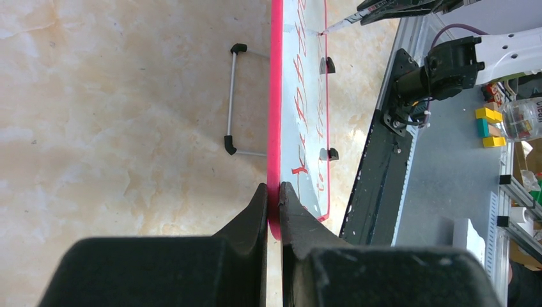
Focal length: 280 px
How long would a straight line from the surface at [411, 193] to the surface at [23, 60] be (millimeters)?
Straight line: 618 mm.
Depth reading at the surface at [179, 47] (millimeters)?
About 347 mm.
What is the distance between the surface at [463, 261] and the surface at [179, 47], measured point to point (millimeters)?
Best guess: 374 mm.
Estimate how far from the lens the surface at [411, 193] is. (in millimeters)
It's about 554 mm away.
What's the z-distance of the surface at [23, 60] from the camera (millimeters)?
The depth is 263 mm.
Given 680 mm, is the surface at [488, 61] nearer the camera than that? True or false?
true
Using depth, how far is the surface at [488, 61] from the surface at [410, 128] (millimeters)?
Roughly 186 mm.
Please tell me the depth of the surface at [410, 128] as seen from the camera. (in millimeters)
Approximately 585 mm.
